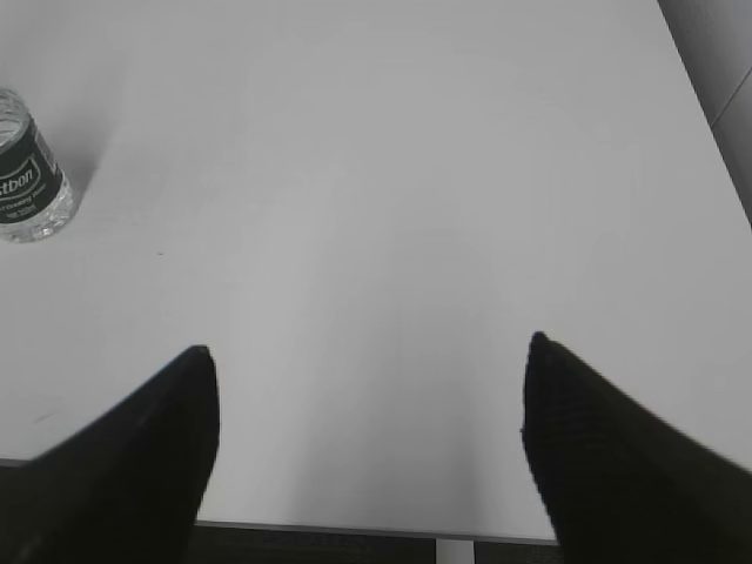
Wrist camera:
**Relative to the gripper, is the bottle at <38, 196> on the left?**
yes

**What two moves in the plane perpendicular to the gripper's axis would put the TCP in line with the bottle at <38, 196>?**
Left: 20.3 centimeters, down: 4.0 centimeters.

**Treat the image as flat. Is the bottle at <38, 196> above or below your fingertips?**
Above.

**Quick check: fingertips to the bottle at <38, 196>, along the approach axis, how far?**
Approximately 25.1 centimeters.

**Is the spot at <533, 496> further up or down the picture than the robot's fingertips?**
Down.

